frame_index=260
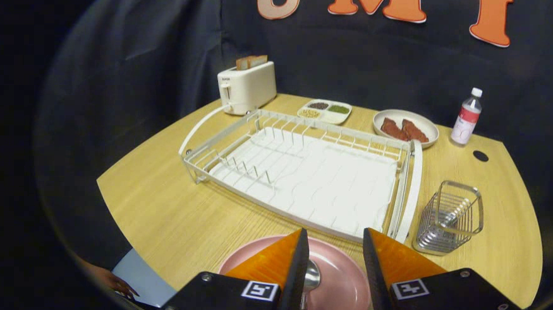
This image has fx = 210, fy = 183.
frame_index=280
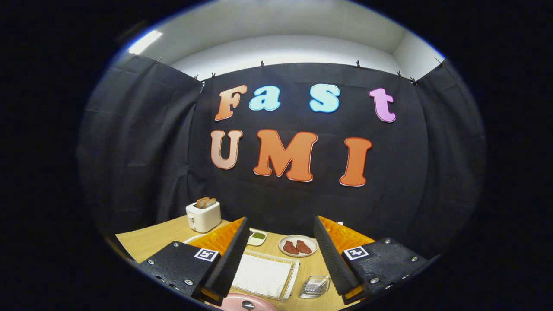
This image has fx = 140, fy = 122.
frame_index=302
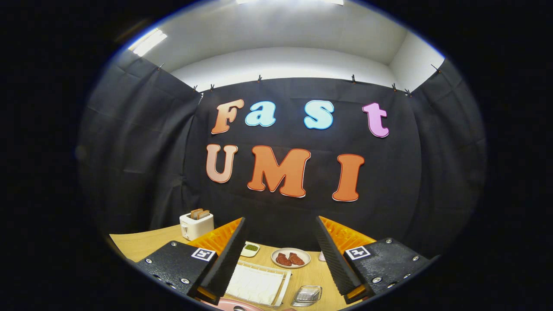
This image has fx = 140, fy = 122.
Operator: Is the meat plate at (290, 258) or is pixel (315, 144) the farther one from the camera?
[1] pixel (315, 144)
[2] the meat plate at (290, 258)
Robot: [1] pixel (315, 144)
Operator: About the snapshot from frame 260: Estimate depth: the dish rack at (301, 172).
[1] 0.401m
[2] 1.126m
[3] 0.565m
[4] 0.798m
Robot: [1] 0.401m
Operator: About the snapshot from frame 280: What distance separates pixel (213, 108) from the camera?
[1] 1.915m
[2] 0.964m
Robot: [2] 0.964m
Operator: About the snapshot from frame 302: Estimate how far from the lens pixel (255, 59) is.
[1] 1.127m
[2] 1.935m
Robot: [1] 1.127m
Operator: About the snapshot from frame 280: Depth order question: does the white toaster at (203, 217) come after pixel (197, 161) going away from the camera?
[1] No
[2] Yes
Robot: [1] No
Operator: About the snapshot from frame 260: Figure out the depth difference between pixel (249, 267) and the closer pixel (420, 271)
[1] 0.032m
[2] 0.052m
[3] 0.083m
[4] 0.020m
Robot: [1] 0.032m
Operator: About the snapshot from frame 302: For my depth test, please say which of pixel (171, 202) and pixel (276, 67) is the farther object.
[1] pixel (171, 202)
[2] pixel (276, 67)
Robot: [2] pixel (276, 67)
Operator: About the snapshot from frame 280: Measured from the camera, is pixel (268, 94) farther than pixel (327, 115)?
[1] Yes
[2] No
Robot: [1] Yes
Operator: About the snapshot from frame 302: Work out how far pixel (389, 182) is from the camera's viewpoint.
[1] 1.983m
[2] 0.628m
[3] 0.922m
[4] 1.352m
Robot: [2] 0.628m
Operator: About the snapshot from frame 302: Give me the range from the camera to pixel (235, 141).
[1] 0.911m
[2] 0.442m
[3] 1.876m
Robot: [1] 0.911m
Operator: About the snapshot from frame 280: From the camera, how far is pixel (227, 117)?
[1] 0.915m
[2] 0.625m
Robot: [1] 0.915m
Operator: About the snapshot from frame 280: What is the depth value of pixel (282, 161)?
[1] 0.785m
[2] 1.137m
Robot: [1] 0.785m
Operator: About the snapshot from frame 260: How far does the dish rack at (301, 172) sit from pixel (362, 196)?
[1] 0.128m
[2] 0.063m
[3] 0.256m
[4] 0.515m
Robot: [1] 0.128m
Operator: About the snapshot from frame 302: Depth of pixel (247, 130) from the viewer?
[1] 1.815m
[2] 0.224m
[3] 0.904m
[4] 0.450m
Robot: [3] 0.904m
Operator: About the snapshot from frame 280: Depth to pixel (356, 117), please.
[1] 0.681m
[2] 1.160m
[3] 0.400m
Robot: [1] 0.681m
